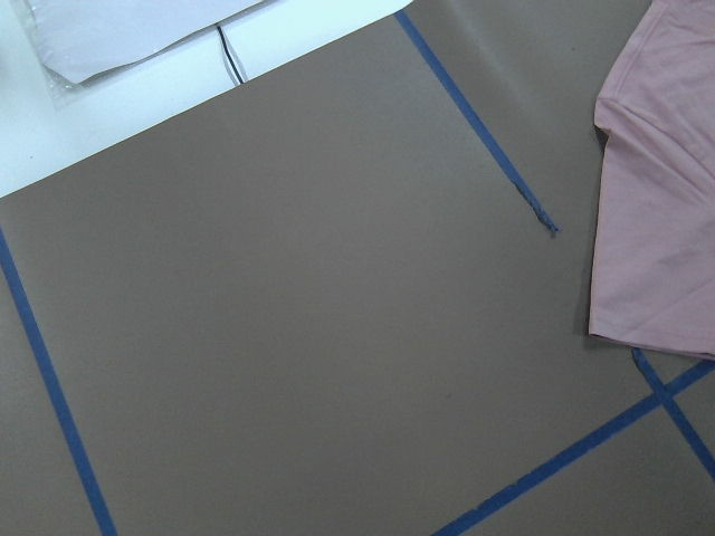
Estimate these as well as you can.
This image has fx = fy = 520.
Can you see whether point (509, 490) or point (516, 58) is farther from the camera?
point (516, 58)
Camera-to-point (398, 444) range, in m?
0.385 metres
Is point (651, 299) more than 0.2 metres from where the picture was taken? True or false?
true
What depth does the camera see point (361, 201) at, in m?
0.439 metres
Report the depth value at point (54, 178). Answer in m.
0.443 metres
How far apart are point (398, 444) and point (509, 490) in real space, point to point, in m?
0.087 metres
